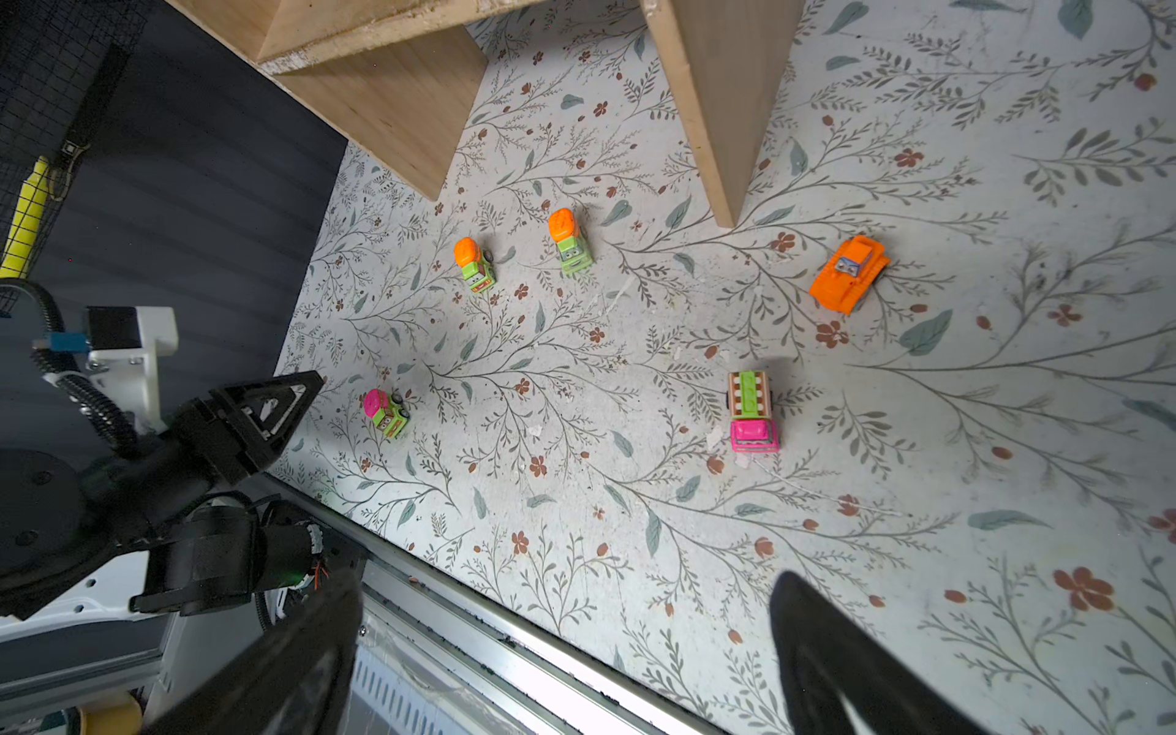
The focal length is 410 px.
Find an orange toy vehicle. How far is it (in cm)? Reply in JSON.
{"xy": [843, 282], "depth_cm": 26.7}
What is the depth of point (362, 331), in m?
0.560
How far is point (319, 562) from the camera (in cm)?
47.6
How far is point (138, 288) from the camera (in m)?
0.574
